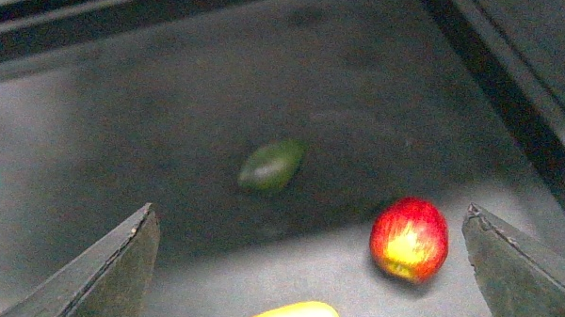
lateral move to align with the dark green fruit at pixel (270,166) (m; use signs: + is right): -0.011
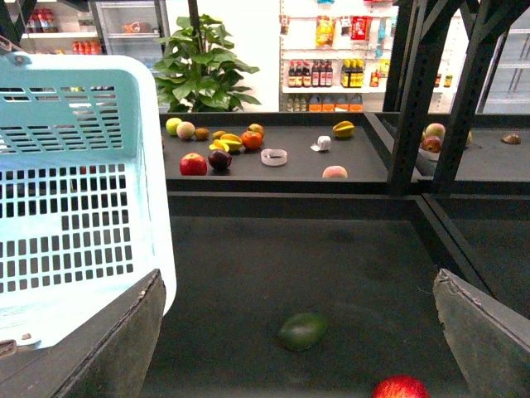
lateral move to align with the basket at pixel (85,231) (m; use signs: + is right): -0.255
